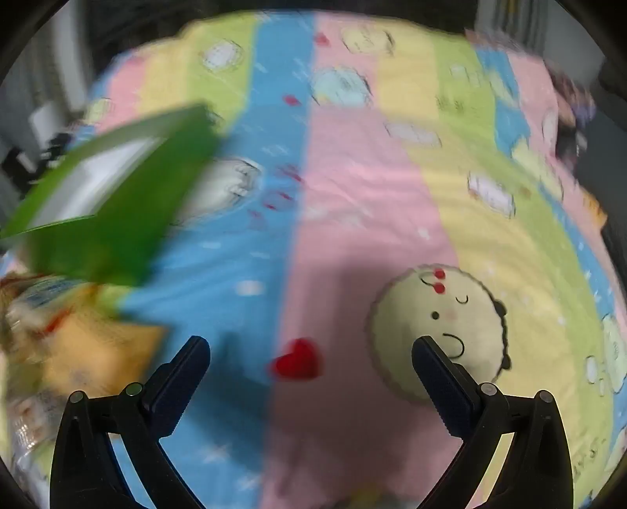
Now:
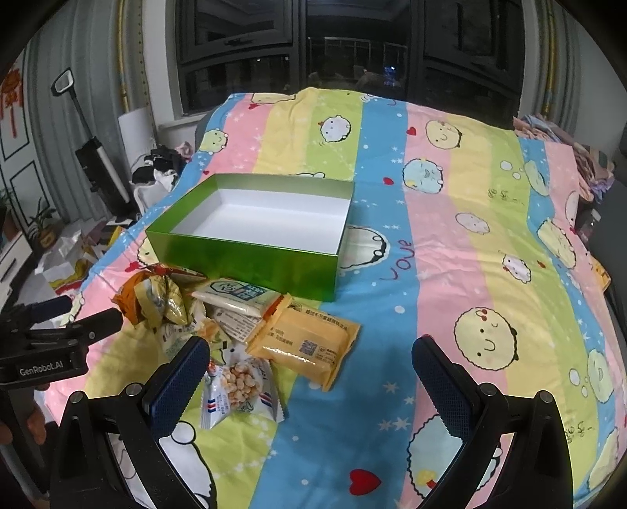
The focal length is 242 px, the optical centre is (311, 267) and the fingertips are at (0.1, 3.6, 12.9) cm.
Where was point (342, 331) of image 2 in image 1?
[115, 350]
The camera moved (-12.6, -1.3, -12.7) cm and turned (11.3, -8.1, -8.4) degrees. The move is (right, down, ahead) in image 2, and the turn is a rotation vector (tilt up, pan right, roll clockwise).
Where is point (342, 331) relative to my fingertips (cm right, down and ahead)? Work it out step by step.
In image 1: (115, 350)
Lens distortion: too large to triangulate
Estimated depth ~ 22.3 cm
Right of the camera = (x - centre x) * depth / focal length = (342 - 311) * 22.3 / 242 = 2.9 cm
Down from the camera = (y - centre y) * depth / focal length = (331 - 267) * 22.3 / 242 = 5.9 cm
From the fingertips = (right, down, depth) - fingertips = (2.9, 5.9, 22.3) - (0.1, 3.6, 12.9) = (2.8, 2.3, 9.4) cm
Between the fingers? no
